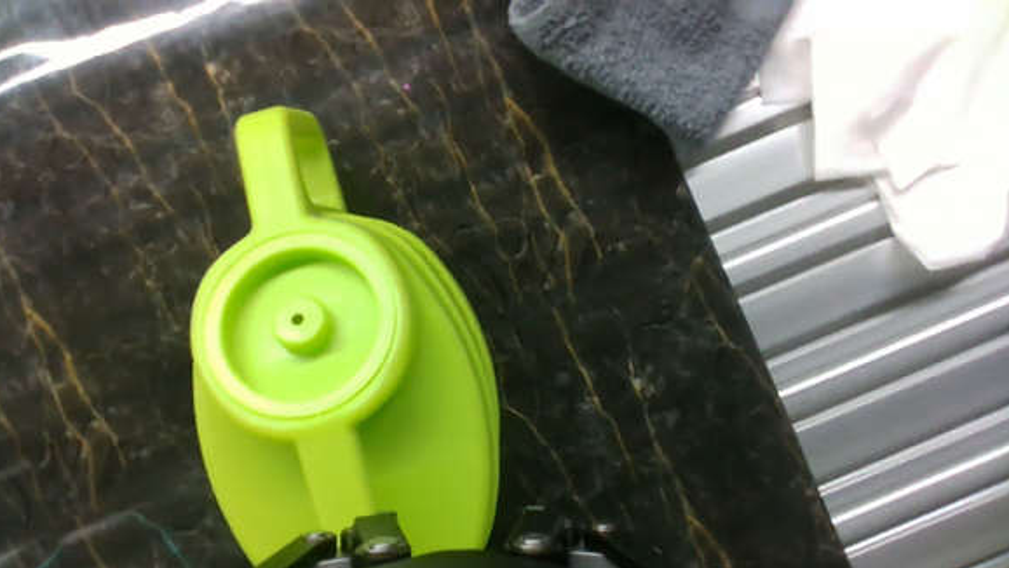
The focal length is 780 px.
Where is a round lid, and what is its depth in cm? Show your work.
Location: (305, 312)
Endpoints: (200, 367), (405, 299)
Size in the image = √((405 - 200)² + (367 - 299)²) = 216 px
True size ≈ 7.7 cm
Distance = focal length × true size / size in the image = 780 × 7.7 / 216 = 27.8 cm
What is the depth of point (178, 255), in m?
0.443
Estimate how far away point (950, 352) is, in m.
0.453
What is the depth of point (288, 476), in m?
0.286
